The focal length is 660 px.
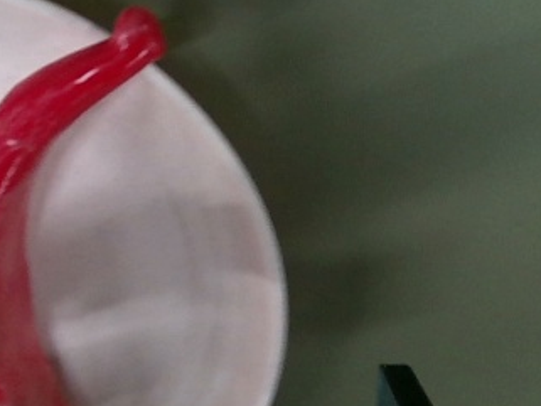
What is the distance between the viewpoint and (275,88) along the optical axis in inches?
7.23

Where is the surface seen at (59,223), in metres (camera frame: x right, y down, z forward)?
(-0.061, 0.006, 0.188)

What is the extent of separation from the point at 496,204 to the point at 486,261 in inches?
0.81

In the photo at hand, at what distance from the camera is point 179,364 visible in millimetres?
212

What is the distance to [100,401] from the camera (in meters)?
0.22

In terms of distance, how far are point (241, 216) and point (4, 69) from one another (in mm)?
75

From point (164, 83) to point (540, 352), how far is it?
0.16m

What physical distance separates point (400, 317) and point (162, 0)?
0.424 feet

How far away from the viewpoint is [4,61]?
163mm

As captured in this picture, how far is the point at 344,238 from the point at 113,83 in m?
0.09

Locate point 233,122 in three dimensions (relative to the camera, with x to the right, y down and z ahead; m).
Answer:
(-0.011, -0.023, 0.187)

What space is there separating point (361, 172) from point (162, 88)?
6.8 centimetres

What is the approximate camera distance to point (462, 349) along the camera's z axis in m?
0.23

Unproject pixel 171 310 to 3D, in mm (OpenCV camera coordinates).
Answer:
(-31, 33, 203)

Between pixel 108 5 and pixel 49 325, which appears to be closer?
pixel 108 5

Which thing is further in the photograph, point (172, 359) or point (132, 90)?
point (172, 359)

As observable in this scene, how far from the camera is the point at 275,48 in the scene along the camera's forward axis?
0.18m

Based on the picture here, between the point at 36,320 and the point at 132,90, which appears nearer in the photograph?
the point at 132,90

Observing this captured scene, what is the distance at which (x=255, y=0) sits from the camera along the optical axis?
0.17 m

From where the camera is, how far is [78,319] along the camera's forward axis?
0.20 m

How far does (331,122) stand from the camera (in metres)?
0.19
